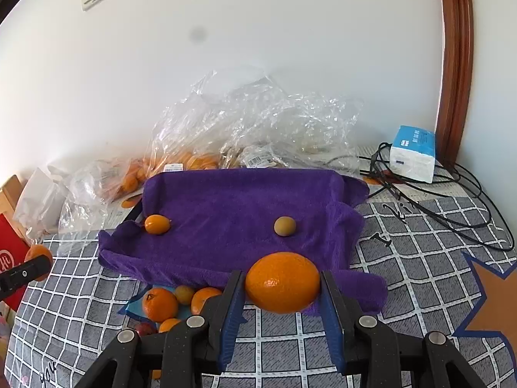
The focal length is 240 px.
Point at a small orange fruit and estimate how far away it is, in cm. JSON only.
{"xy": [282, 283], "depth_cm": 10.2}
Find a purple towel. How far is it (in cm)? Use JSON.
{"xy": [222, 214], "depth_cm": 35.6}
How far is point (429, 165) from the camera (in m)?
0.357
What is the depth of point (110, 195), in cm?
36.0
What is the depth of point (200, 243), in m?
0.316
